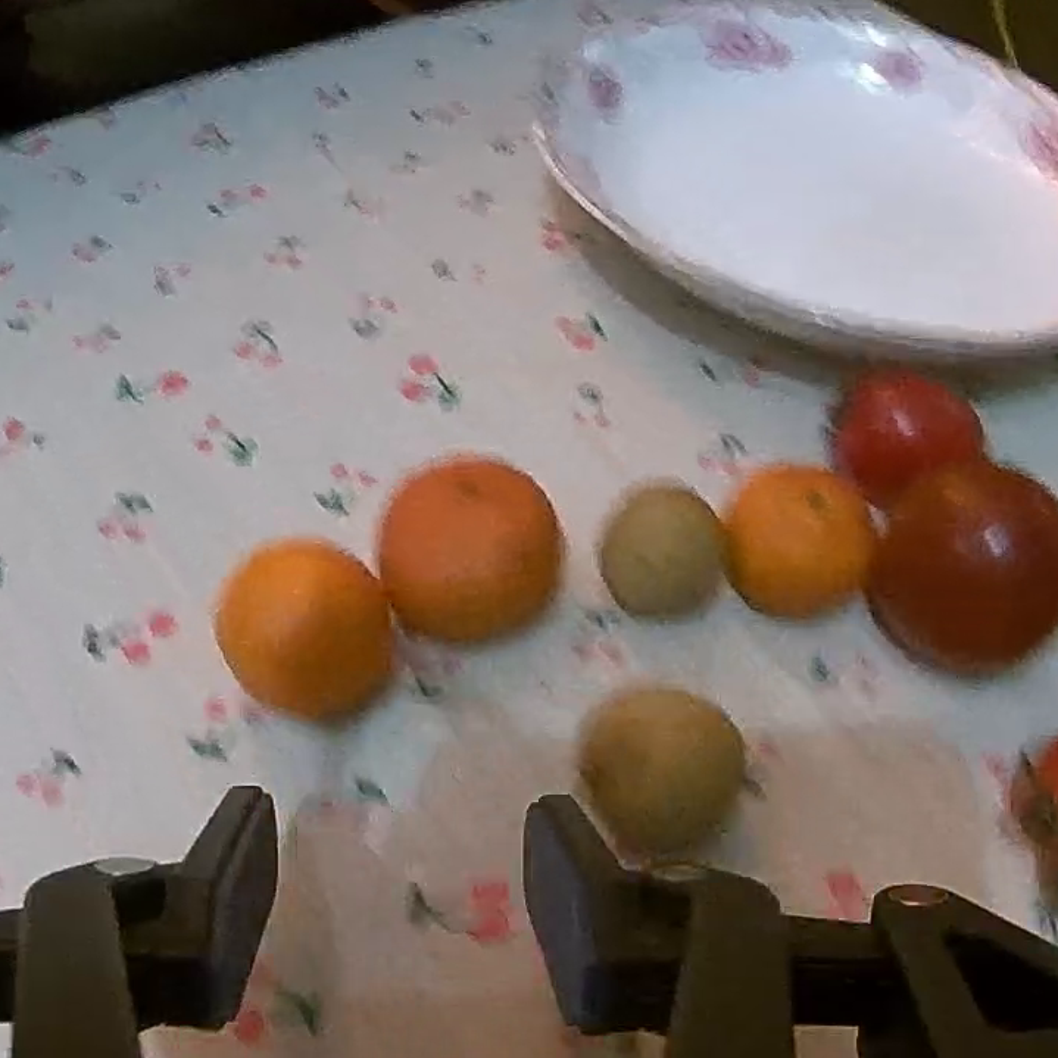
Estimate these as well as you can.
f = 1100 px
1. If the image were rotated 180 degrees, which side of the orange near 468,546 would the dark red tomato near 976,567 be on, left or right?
left
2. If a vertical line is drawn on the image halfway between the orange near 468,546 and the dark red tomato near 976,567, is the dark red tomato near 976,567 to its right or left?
right
